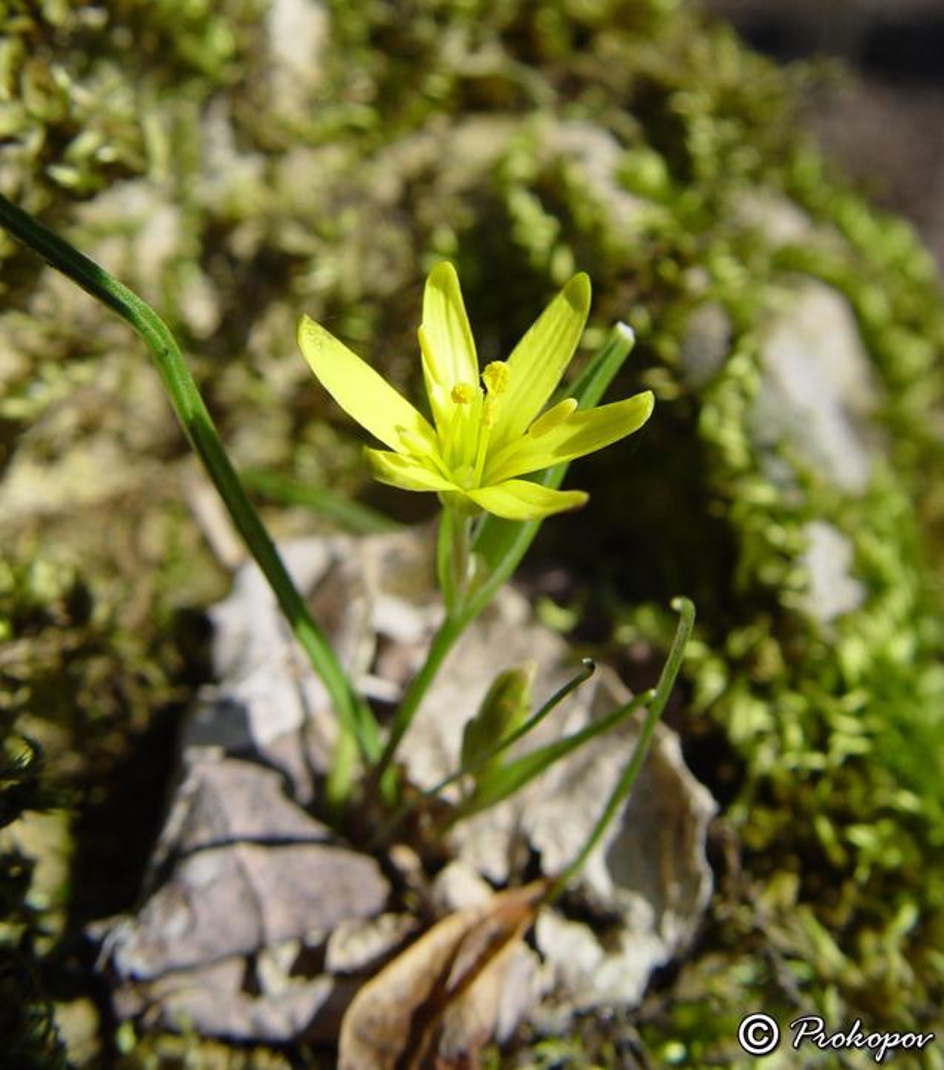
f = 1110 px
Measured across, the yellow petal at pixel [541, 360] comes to 0.4 cm.
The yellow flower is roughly 2.4 cm across.
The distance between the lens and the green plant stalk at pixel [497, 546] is 8.0 cm.
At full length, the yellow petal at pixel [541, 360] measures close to 1.4 cm.
